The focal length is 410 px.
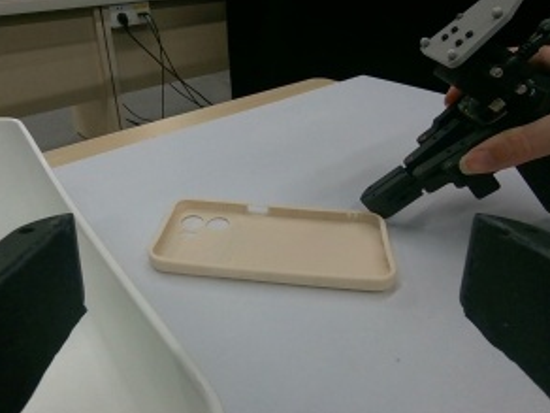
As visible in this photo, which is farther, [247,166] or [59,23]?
[59,23]

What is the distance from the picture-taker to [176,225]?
32.5cm

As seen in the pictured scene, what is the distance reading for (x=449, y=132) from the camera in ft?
1.028

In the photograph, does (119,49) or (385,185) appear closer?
(385,185)

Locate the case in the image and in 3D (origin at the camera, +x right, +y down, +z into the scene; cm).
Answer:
(274,244), at (-0.1, 2.8, 30.9)

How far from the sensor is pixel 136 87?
66.63 inches

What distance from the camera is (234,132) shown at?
0.508 meters

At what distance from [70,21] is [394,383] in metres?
1.631

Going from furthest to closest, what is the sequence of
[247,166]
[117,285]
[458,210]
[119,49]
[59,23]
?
[119,49] > [59,23] > [247,166] > [458,210] > [117,285]

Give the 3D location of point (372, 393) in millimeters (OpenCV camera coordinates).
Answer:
(47, 92, 208)

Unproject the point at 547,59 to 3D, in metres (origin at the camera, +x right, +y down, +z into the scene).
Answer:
(0.175, -0.095, 0.278)

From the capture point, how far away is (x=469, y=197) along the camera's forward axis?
0.386 meters

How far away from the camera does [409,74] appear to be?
1.147 metres

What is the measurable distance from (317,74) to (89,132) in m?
1.198

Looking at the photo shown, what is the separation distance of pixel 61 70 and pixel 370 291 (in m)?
1.581

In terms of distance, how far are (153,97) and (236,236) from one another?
1.637m

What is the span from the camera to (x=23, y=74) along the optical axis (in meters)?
1.383

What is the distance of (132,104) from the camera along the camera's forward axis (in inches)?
68.07
